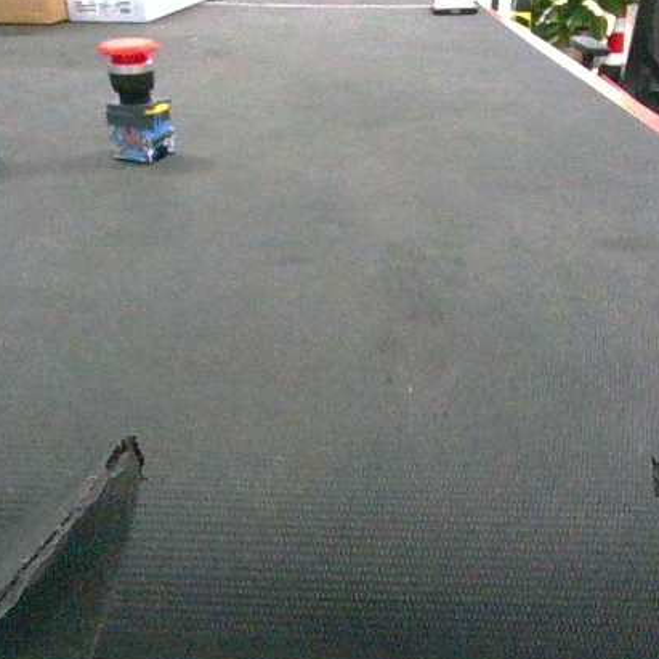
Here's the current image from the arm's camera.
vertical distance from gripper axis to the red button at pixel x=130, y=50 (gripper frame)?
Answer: 0.8 cm up
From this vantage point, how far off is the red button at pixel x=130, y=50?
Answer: Around 42.1 cm
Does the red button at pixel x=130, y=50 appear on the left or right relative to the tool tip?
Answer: Left
